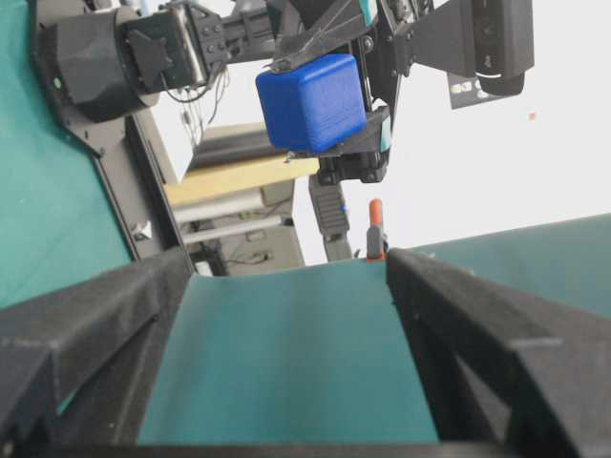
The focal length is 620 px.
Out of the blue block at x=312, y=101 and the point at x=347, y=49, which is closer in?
The blue block at x=312, y=101

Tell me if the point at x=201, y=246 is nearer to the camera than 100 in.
Yep

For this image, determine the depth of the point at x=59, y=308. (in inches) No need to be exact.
4 in

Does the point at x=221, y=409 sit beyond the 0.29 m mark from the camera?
Yep

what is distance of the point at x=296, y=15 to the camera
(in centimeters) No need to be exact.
35 cm

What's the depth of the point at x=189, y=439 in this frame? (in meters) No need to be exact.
0.67 m

